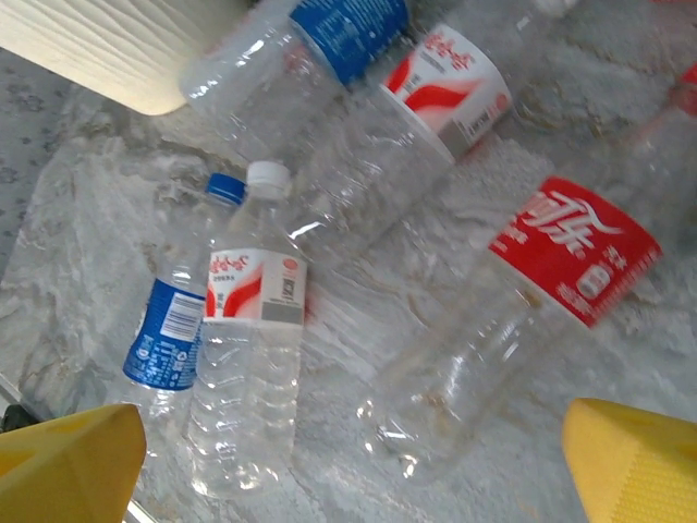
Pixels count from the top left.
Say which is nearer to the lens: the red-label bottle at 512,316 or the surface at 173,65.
the red-label bottle at 512,316

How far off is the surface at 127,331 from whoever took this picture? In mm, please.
429 mm

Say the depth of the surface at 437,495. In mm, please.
246 mm

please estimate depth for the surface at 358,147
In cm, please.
28.7 cm

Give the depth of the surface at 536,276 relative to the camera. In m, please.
0.187 m

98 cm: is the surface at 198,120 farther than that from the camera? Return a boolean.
false

